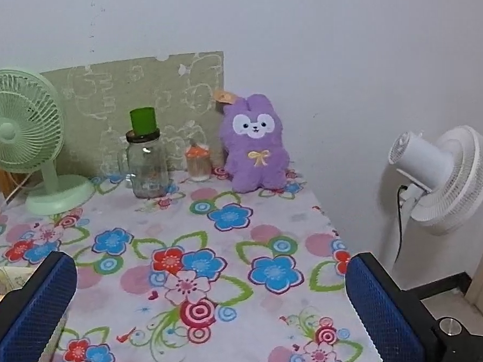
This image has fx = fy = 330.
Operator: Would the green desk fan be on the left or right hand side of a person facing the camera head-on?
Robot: Right.
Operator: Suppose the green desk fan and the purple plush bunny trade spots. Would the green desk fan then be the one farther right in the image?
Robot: Yes.
